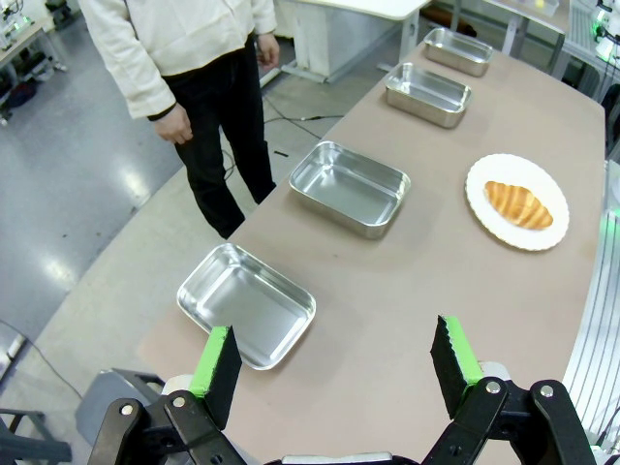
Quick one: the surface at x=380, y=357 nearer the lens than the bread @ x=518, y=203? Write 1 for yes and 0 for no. 1
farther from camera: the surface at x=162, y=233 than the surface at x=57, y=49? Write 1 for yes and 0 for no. 0
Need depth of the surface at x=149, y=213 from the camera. 181.5 centimeters
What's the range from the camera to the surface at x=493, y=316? 49.0 centimeters
